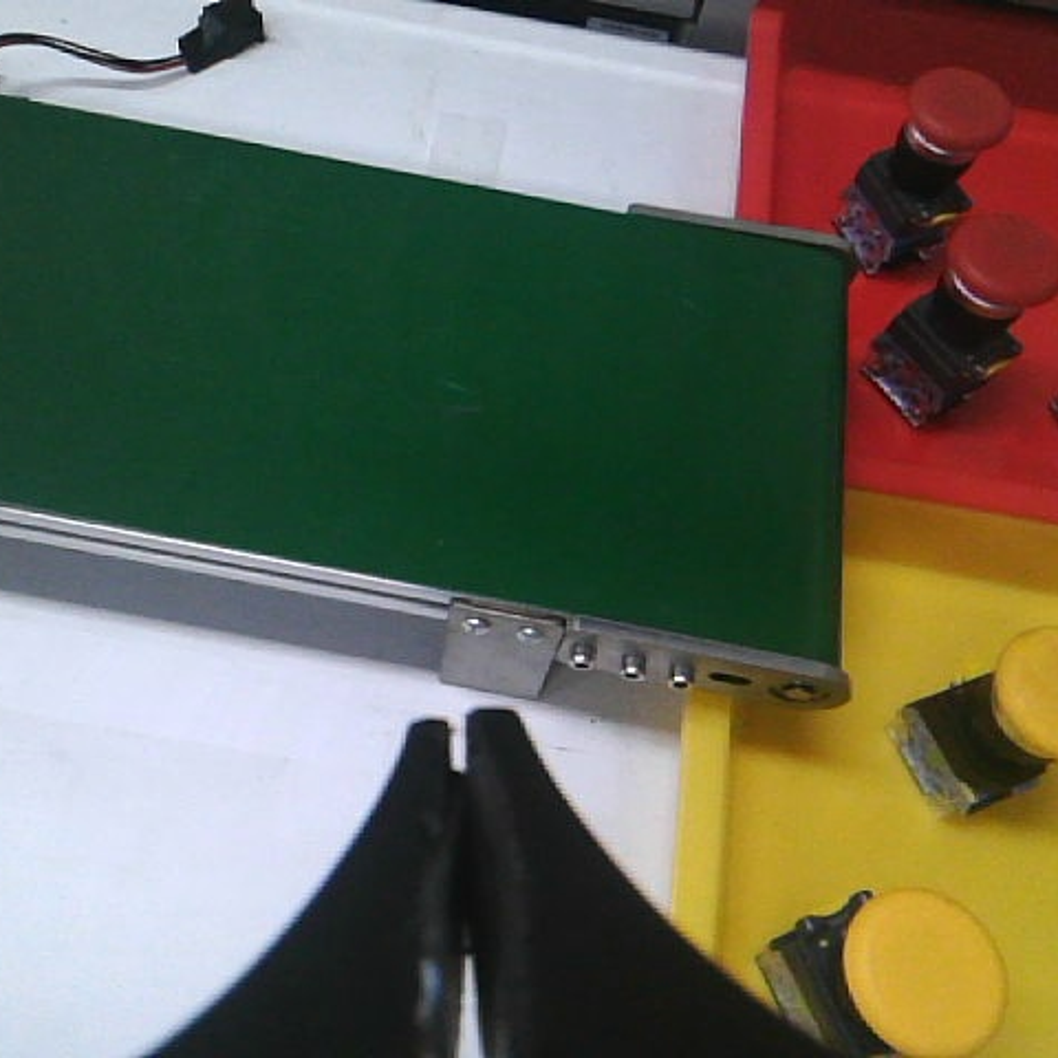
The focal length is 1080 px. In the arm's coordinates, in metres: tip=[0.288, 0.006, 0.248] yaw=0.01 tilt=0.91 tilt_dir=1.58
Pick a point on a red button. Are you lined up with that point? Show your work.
Red button: at (962, 111)
Going straight down, the gripper lands at: (478, 1032)
Error right in the picture ≈ 0.182 m
Error up in the picture ≈ 0.284 m
Picture right, in the arm's axes = (cos(yaw), sin(yaw)) = (cos(0.01), sin(0.01)) = (1.000, 0.010)
Picture up, in the arm's axes = (-sin(yaw), cos(yaw)) = (-0.010, 1.000)
Move = error right × picture right + error up × picture up = 0.182 × (1.000, 0.010) + 0.284 × (-0.010, 1.000) = (0.179, 0.286) m
Goal = tip + move = (0.288, 0.006) + (0.179, 0.286) = (0.467, 0.292) m
Length of the move = √(0.179² + 0.286²) = 0.337 m
Lined up (within 0.02 m)? 0.337 ≥ 0.02, so no
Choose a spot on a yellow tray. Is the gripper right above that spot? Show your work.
Yellow tray: at (805, 814)
Going straight down, the gripper lands at: (478, 1032)
Error right in the picture ≈ 0.107 m
Error up in the picture ≈ 0.060 m
Picture right, in the arm's axes = (cos(yaw), sin(yaw)) = (cos(0.01), sin(0.01)) = (1.000, 0.010)
Picture up, in the arm's axes = (-sin(yaw), cos(yaw)) = (-0.010, 1.000)
Move = error right × picture right + error up × picture up = 0.107 × (1.000, 0.010) + 0.060 × (-0.010, 1.000) = (0.106, 0.061) m
Goal = tip + move = (0.288, 0.006) + (0.106, 0.061) = (0.394, 0.067) m
Length of the move = √(0.106² + 0.061²) = 0.122 m
Lined up (within 0.02 m)? 0.122 ≥ 0.02, so no
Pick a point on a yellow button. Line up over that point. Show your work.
Yellow button: at (924, 968)
Going straight down, the gripper lands at: (478, 1032)
Error right in the picture ≈ 0.106 m
Error up in the picture ≈ 0.004 m
Picture right, in the arm's axes = (cos(yaw), sin(yaw)) = (cos(0.01), sin(0.01)) = (1.000, 0.010)
Picture up, in the arm's axes = (-sin(yaw), cos(yaw)) = (-0.010, 1.000)
Move = error right × picture right + error up × picture up = 0.106 × (1.000, 0.010) + 0.004 × (-0.010, 1.000) = (0.106, 0.005) m
Goal = tip + move = (0.288, 0.006) + (0.106, 0.005) = (0.394, 0.011) m
Length of the move = √(0.106² + 0.005²) = 0.106 m
Already lined up (within 0.02 m)? 0.106 ≥ 0.02, so no
